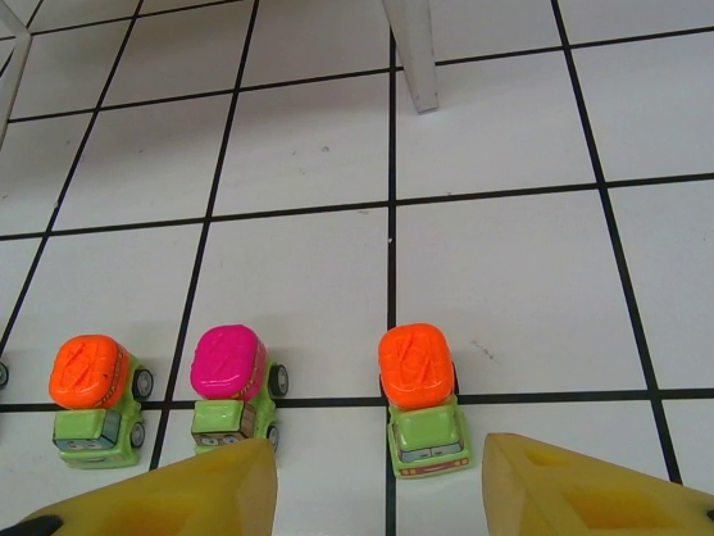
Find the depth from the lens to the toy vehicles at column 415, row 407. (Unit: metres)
Close to 0.172 m.
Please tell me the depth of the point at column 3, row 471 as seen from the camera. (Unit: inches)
It's roughly 8.8 in from the lens.
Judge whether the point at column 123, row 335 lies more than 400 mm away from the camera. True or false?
false
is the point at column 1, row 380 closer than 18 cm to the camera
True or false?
false
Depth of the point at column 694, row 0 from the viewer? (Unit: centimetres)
Depth: 28.6 cm.
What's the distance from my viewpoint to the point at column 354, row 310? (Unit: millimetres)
Roughly 229 mm from the viewpoint.
